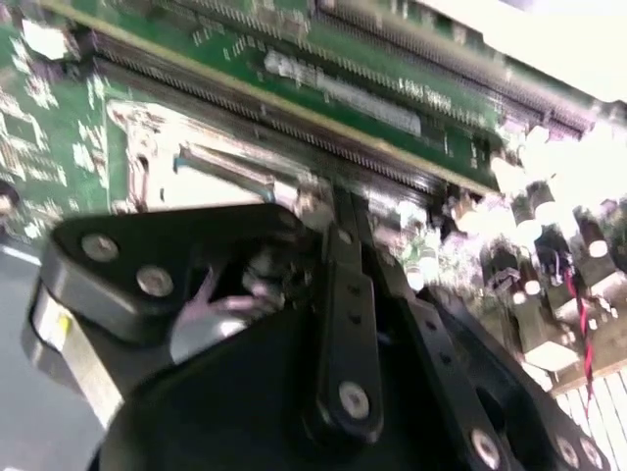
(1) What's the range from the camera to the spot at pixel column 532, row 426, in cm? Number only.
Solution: 8.1
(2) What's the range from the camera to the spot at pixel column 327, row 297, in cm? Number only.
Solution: 8.3
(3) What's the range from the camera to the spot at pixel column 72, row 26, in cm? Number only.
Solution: 11.7
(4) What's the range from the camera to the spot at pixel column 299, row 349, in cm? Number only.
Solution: 7.7
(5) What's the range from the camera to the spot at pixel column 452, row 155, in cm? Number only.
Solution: 11.1
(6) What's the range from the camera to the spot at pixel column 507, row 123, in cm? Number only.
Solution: 12.3
